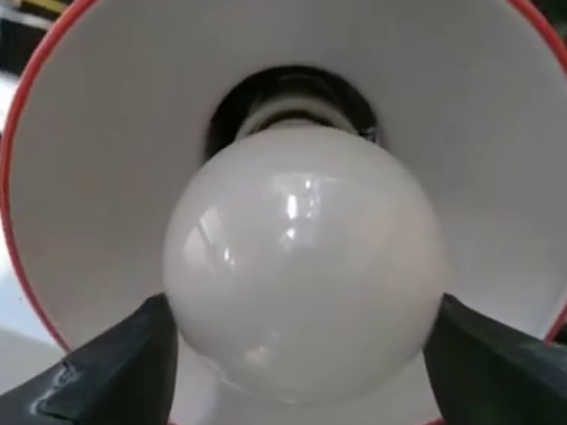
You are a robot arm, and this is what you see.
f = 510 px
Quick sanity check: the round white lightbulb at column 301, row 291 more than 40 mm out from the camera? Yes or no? Yes.
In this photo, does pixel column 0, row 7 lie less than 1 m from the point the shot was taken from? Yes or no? No.
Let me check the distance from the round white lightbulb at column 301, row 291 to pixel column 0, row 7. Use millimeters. 3082 mm.
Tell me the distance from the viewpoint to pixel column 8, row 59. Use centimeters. 296.3 cm.
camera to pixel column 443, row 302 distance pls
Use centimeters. 10.0 cm.
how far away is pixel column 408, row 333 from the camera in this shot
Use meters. 0.095 m.
